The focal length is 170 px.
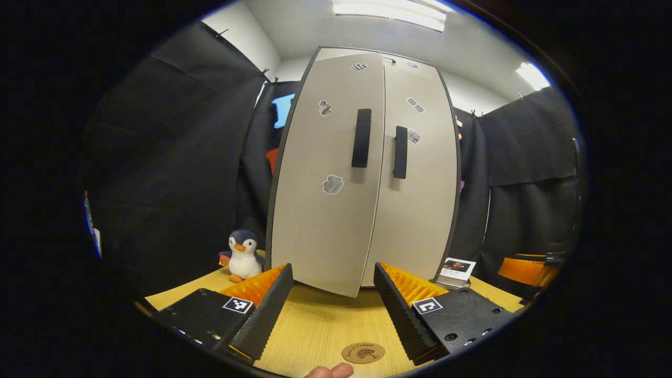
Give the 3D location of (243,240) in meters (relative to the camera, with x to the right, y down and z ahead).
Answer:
(-0.357, 0.203, 0.538)

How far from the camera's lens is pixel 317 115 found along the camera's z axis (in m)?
0.363

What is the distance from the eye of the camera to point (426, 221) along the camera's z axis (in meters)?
0.363

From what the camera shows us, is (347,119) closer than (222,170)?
Yes

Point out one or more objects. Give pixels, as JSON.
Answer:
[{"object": "round cork coaster", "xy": [363, 353]}]

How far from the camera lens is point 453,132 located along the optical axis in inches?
15.21

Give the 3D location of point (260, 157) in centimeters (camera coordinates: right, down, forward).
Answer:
(-54.3, -27.1, 105.9)

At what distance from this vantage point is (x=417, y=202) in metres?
0.355

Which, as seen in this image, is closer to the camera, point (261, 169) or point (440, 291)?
point (440, 291)

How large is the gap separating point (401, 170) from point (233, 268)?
0.717m

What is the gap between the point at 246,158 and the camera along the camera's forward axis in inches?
41.10

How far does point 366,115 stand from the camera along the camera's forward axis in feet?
1.049

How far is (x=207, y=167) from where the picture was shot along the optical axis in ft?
2.368

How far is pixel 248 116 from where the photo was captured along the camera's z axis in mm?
1009

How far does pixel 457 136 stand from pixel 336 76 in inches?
15.50

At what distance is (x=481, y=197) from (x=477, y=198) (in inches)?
1.91

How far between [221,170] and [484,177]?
1.860 m

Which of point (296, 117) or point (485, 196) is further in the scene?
point (485, 196)
